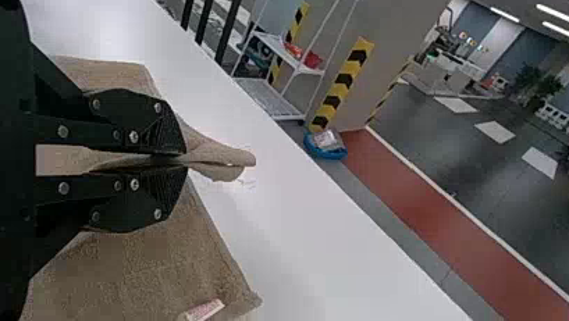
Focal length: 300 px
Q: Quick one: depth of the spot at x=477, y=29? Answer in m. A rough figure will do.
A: about 9.9 m
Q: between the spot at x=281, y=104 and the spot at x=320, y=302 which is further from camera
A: the spot at x=281, y=104
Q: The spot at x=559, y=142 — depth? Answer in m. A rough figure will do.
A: about 8.5 m
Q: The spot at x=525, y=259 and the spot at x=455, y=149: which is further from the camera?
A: the spot at x=455, y=149
